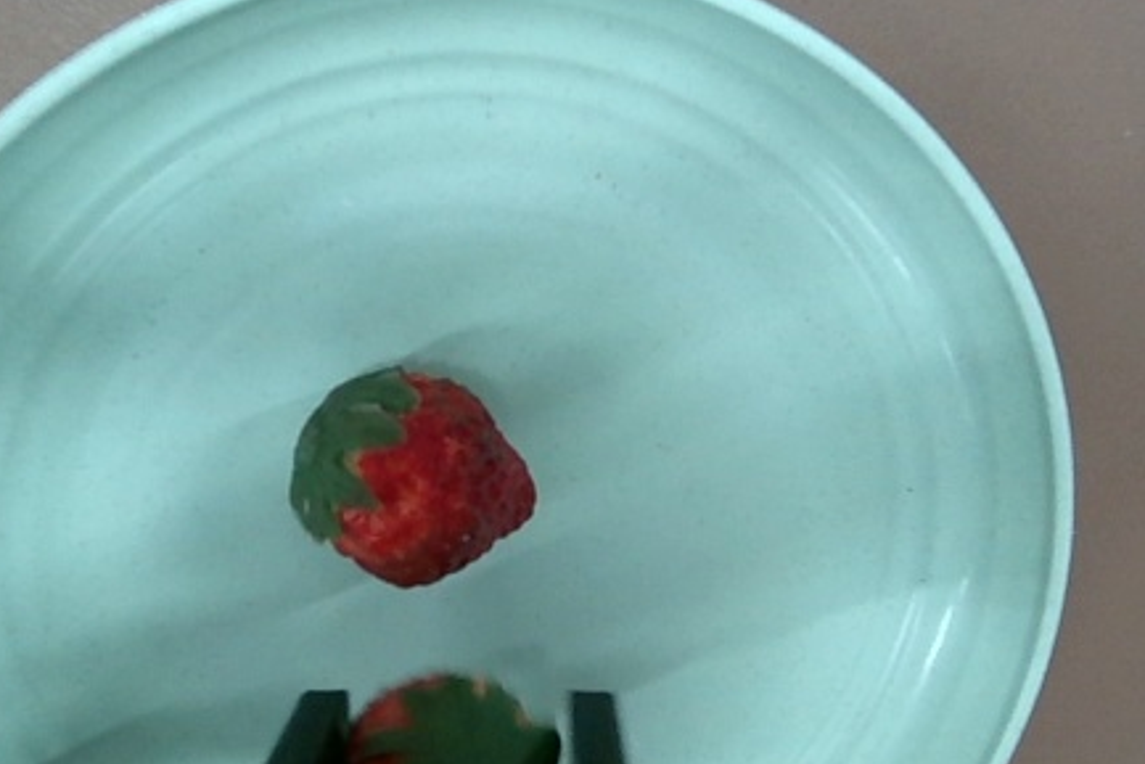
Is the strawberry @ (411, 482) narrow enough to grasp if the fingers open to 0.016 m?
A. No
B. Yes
A.

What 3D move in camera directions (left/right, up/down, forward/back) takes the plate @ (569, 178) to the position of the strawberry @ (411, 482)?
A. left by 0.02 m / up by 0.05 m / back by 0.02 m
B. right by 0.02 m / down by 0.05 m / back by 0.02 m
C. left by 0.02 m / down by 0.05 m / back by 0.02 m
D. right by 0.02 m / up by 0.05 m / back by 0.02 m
C.

